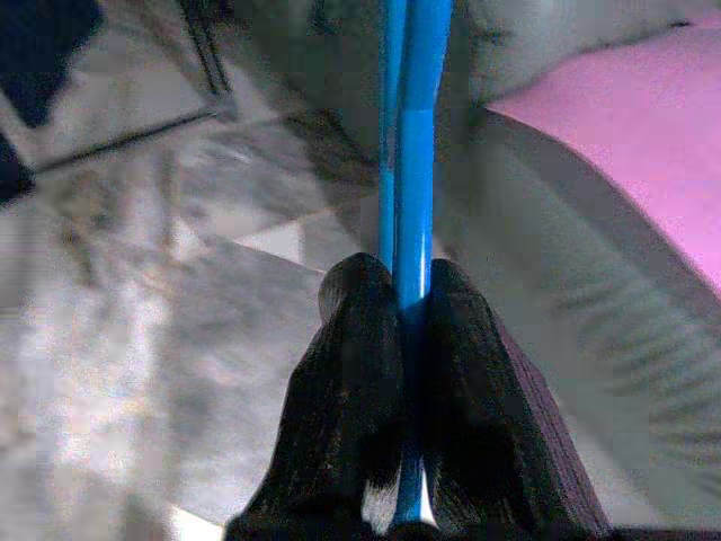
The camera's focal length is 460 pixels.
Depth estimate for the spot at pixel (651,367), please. 42.6 cm
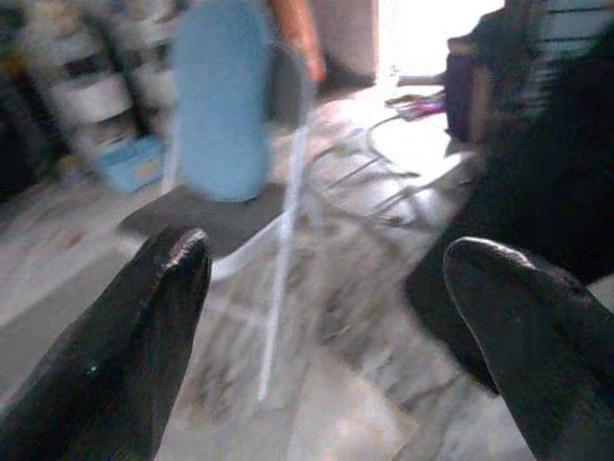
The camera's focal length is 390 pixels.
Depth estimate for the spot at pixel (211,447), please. 88.3 cm
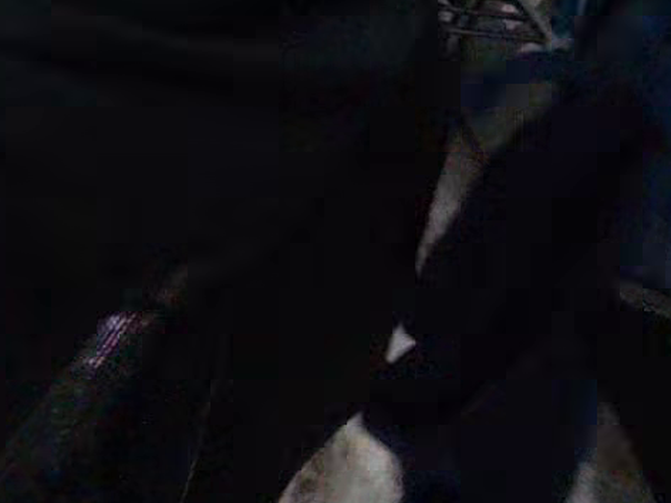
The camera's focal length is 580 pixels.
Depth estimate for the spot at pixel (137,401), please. 6.5 cm
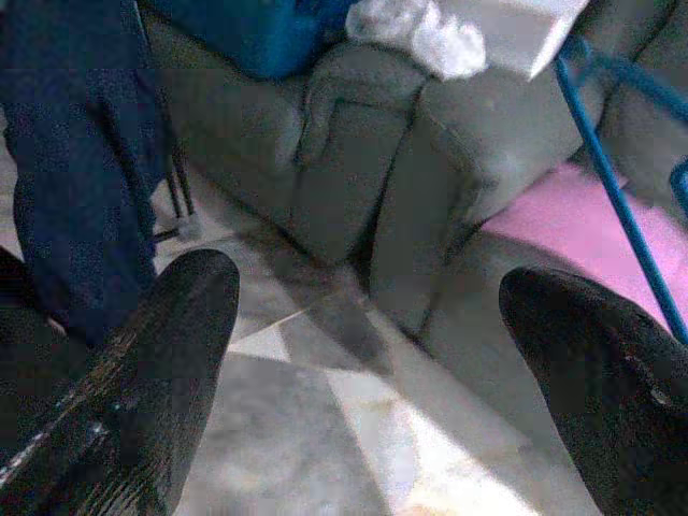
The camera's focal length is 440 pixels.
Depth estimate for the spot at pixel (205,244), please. 112.5 cm
